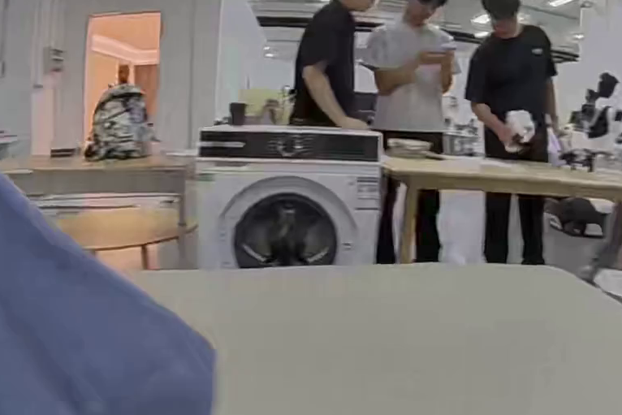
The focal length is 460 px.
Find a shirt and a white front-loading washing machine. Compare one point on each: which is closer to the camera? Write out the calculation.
Shirt: at (413, 109), depth ~ 222.4 cm
White front-loading washing machine: at (278, 195), depth ~ 143.6 cm
Compare the depths: 143.6 < 222.4
Closer to the camera: white front-loading washing machine
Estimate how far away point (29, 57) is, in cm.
451.4
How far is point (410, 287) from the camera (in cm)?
89.5
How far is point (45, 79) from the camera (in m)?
4.912
